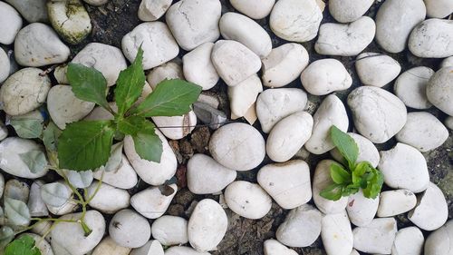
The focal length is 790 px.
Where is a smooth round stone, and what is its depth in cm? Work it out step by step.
Pixel: (375, 118)
Opposite edges: (351, 92), (398, 132)
Size in pixels = √((398 - 351)² + (132 - 92)²) = 62 px
True size ≈ 5.6 cm
Distance = focal length · true size / size in pixels = 790 · 5.6 / 62 = 71.4 cm
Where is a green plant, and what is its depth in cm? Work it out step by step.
Pixel: (127, 115)
Opposite edges: (58, 146), (190, 83)
Size in pixels = √((190 - 58)² + (146 - 83)²) = 146 px
True size ≈ 12.2 cm
Distance = focal length · true size / size in pixels = 790 · 12.2 / 146 = 66.0 cm
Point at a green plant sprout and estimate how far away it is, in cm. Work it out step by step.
Pixel: (351, 171)
Opposite edges: (333, 125), (366, 197)
Size in pixels = √((366 - 333)² + (197 - 125)²) = 79 px
True size ≈ 7.1 cm
Distance = focal length · true size / size in pixels = 790 · 7.1 / 79 = 71.0 cm
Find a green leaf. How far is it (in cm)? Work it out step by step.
Pixel: (169, 99)
Opposite edges: (132, 112), (200, 87)
Size in pixels = √((200 - 132)² + (112 - 87)²) = 72 px
True size ≈ 6.1 cm
Distance = focal length · true size / size in pixels = 790 · 6.1 / 72 = 66.9 cm
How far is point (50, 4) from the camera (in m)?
0.687
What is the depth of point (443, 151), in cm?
76.6
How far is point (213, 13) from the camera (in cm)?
70.7
